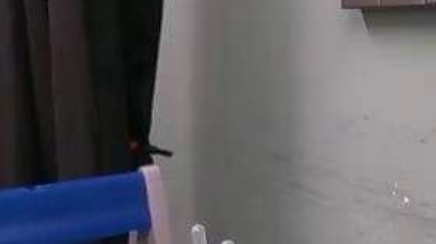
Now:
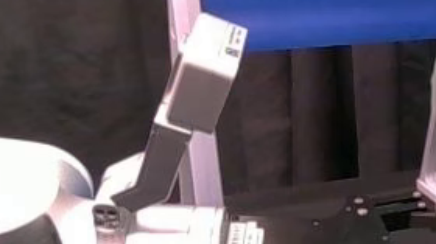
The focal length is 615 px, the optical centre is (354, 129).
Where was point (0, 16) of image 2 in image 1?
out of view
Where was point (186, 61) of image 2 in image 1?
out of view
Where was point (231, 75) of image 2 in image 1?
out of view
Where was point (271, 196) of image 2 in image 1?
out of view
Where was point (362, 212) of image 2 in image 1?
out of view
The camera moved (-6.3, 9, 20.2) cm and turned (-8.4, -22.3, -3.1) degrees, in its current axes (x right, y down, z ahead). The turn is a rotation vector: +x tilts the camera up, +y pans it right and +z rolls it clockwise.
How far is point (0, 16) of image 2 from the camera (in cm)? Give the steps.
In image 1: out of view, so can't triangulate
Estimated depth ≈ 109.2 cm
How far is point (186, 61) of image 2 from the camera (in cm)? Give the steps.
In image 1: out of view, so can't triangulate
Estimated depth ≈ 26.1 cm
